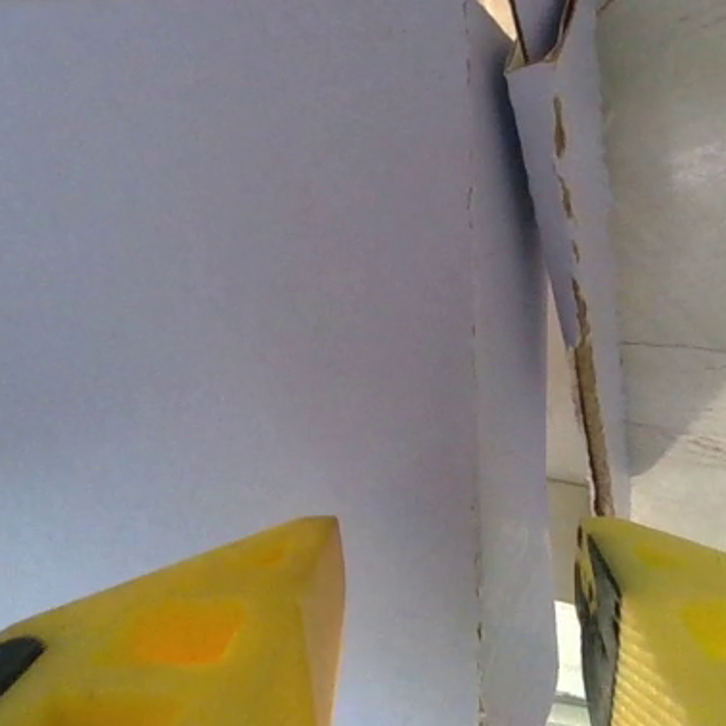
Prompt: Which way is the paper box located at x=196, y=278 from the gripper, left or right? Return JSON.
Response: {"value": "left"}

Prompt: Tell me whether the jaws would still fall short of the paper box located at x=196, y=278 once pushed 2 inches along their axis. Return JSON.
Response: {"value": false}

